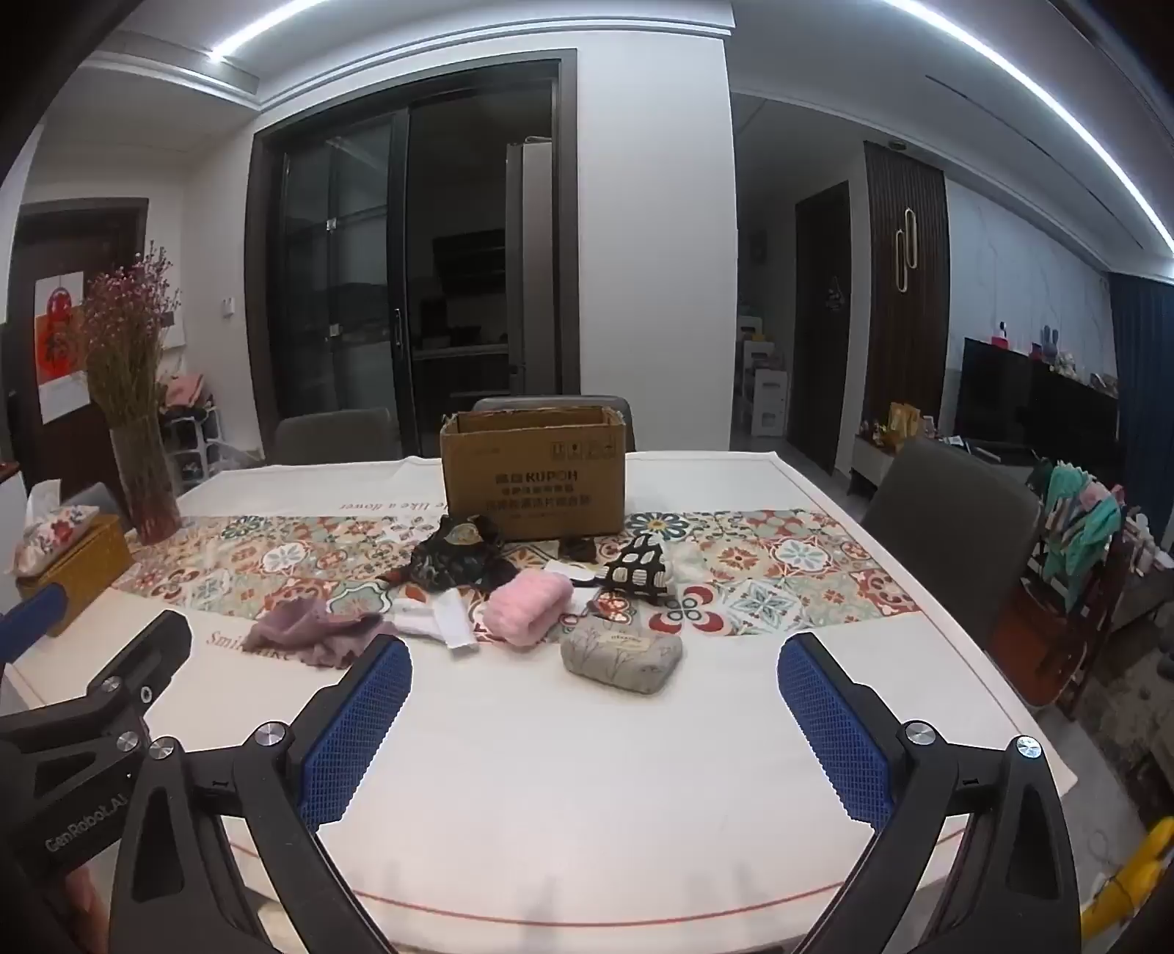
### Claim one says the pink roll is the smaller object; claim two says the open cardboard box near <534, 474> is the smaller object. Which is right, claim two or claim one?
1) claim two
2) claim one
2

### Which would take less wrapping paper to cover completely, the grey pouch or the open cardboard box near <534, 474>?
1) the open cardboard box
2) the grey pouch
2

